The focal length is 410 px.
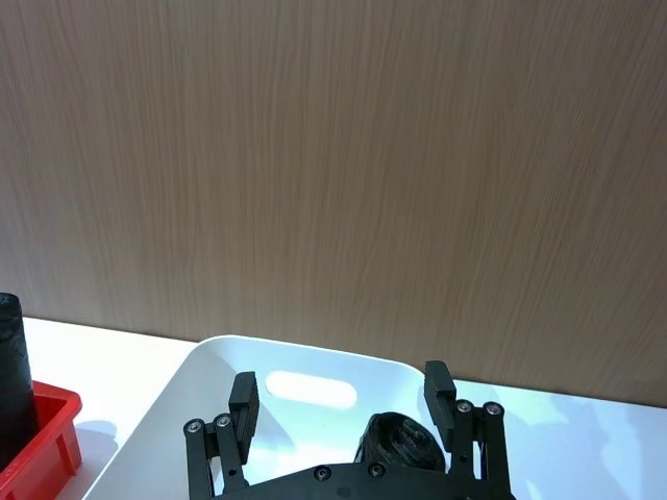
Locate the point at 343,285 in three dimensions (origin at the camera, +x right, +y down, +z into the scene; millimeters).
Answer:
(13, 39, 457)

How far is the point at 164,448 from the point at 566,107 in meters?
0.421

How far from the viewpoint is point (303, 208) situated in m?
0.421

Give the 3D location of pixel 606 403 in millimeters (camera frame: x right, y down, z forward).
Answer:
(322, 180, 477)

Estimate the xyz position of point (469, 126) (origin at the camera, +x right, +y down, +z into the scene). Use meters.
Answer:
(0.124, -0.111, 0.367)

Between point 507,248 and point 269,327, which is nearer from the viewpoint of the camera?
point 507,248

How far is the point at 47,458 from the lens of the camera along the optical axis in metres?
0.308

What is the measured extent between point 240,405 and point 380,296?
0.325m

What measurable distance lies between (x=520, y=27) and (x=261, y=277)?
0.342 meters

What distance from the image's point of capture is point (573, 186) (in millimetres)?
379

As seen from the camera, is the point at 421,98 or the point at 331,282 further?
the point at 331,282

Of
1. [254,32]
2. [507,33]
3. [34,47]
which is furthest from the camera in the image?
[34,47]

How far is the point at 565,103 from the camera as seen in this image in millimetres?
349

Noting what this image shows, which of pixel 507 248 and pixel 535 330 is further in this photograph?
pixel 535 330

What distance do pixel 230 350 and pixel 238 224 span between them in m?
0.146

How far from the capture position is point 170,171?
41.9 cm

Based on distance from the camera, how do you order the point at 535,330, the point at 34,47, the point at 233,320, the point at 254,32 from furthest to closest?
the point at 233,320, the point at 535,330, the point at 34,47, the point at 254,32

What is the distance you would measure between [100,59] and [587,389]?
63.0cm

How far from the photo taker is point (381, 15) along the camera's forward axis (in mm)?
336

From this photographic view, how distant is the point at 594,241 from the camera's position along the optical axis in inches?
15.78

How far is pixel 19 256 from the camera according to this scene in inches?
19.26

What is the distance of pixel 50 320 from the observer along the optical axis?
0.528 meters

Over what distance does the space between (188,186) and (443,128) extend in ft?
0.851
